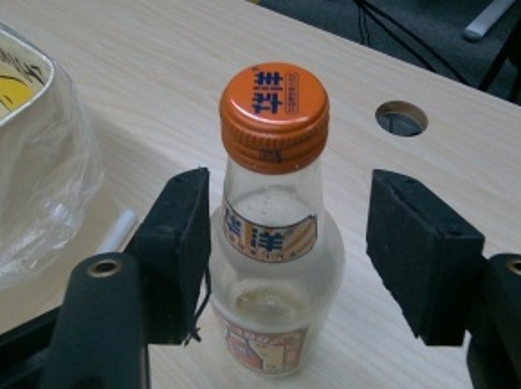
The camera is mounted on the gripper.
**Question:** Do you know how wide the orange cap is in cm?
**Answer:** The orange cap has a width of 2.6 cm.

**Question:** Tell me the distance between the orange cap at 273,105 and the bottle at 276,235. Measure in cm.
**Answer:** The Euclidean distance from the orange cap at 273,105 to the bottle at 276,235 measures 4.4 cm.

